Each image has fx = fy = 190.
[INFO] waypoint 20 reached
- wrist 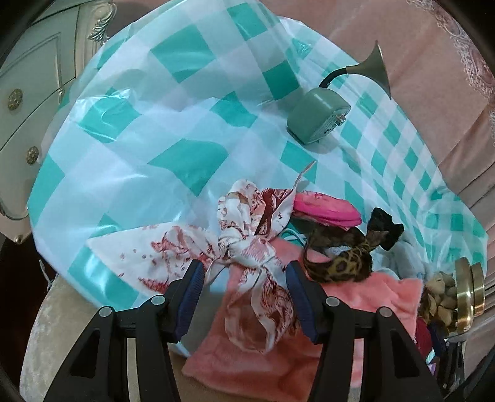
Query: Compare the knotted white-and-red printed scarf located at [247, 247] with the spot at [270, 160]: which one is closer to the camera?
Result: The knotted white-and-red printed scarf located at [247, 247]
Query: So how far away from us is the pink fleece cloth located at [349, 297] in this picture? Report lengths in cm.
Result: Roughly 11.3 cm
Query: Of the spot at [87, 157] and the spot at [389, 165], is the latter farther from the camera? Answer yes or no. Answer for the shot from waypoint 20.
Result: Yes
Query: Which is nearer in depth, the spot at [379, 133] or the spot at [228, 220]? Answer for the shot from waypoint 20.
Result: The spot at [228, 220]
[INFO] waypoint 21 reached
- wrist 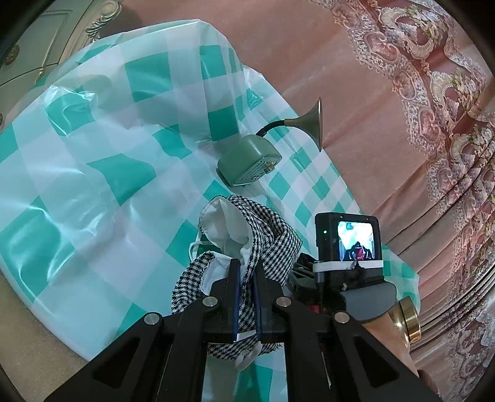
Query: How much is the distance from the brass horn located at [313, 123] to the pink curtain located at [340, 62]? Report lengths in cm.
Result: Roughly 33.9 cm
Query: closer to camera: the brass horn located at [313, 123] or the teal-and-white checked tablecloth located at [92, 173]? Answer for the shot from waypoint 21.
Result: The teal-and-white checked tablecloth
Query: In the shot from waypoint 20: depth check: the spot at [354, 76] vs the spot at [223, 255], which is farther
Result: The spot at [354, 76]
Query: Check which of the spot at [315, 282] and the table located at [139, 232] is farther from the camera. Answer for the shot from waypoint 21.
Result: The spot at [315, 282]
